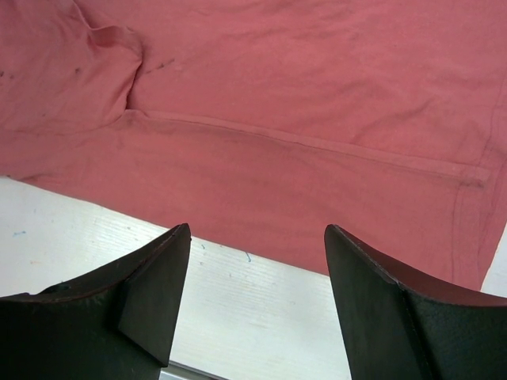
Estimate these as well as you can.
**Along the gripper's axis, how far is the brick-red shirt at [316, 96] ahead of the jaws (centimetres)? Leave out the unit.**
20.4

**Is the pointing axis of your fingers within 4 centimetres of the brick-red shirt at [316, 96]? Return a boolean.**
false

